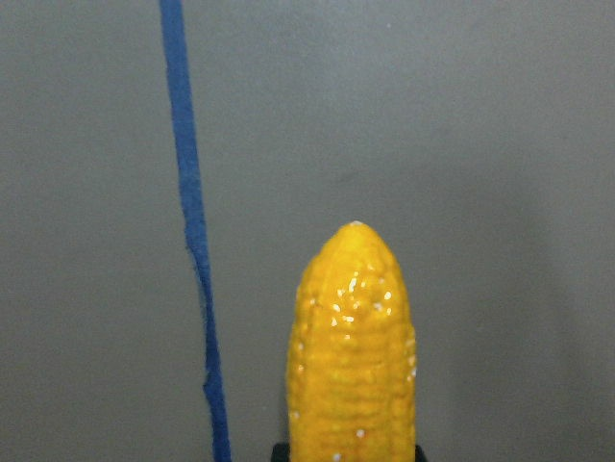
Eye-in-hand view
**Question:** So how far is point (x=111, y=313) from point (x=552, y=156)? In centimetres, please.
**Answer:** 20.1

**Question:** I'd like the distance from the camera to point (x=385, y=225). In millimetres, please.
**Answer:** 188

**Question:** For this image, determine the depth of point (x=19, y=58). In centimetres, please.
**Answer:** 19.2

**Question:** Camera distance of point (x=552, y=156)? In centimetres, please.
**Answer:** 18.9

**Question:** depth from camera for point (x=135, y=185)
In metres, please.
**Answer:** 0.192

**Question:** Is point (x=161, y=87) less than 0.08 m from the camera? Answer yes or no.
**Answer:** no

